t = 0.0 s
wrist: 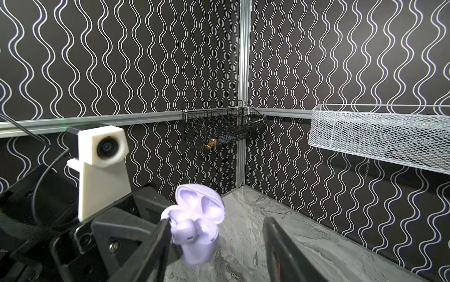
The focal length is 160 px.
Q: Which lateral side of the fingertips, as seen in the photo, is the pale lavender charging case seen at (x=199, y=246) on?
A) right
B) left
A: B
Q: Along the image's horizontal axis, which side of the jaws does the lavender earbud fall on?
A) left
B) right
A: A
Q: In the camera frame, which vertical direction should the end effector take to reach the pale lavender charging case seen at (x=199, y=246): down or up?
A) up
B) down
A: B
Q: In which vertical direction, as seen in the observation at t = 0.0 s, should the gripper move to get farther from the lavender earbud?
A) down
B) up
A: B
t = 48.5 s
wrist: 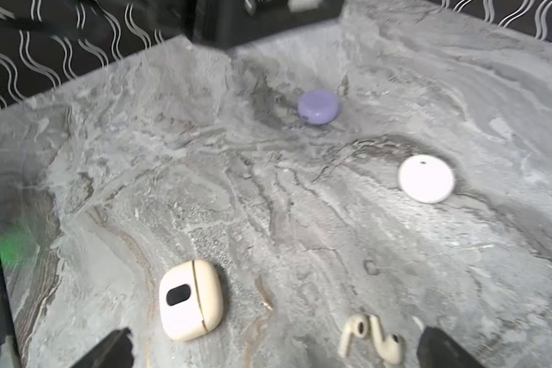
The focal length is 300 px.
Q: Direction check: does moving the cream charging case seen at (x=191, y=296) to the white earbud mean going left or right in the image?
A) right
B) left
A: A
